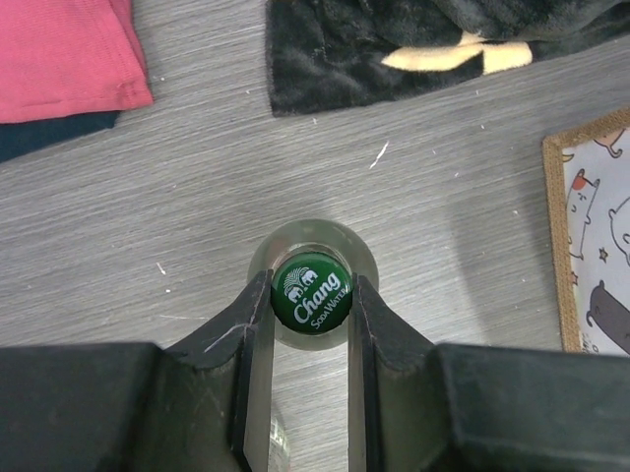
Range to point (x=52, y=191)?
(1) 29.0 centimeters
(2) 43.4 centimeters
1

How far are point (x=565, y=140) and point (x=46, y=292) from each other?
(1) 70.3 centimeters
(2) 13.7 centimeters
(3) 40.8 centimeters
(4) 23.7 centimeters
3

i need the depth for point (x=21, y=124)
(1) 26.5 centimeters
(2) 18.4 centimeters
1

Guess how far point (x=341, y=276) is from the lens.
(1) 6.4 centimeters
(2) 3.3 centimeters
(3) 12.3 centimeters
3

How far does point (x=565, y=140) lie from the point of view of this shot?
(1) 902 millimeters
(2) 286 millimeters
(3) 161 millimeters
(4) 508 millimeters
2

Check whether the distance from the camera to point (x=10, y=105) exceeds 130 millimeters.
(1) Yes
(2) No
1

